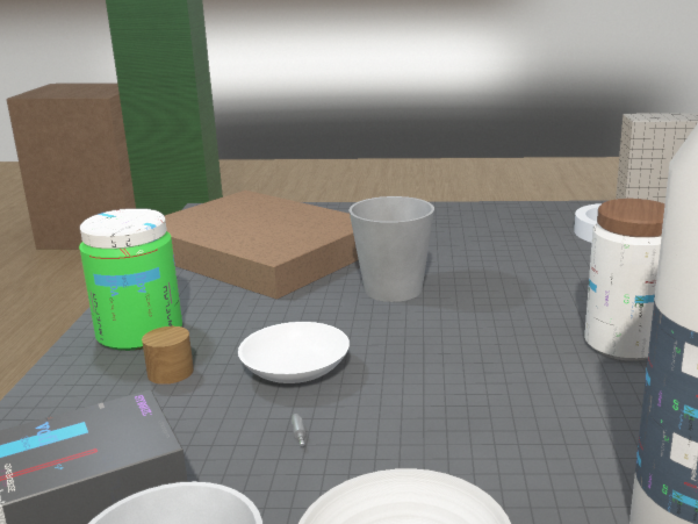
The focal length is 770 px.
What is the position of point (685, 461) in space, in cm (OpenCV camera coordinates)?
(18.3, 10.9, 40.7)

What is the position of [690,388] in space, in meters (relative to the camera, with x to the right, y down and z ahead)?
(0.180, 0.067, 0.393)

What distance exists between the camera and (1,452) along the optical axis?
1.580 ft

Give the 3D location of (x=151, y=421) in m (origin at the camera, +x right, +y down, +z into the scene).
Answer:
(-0.125, 0.101, 0.504)

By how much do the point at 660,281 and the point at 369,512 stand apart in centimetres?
22.9

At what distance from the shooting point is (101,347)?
2.421ft

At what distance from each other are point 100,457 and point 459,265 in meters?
0.512

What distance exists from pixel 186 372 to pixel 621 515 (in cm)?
37.4

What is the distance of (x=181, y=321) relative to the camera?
76.0 cm

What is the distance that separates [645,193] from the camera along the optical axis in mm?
2521

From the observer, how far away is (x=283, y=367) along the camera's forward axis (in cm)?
67.7

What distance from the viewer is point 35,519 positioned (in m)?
0.447

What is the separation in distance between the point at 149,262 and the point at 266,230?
9.05 inches

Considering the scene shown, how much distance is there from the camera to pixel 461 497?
480 mm

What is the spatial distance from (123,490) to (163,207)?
5.691 feet

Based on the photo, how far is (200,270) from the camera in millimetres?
892

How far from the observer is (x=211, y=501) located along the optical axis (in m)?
0.413
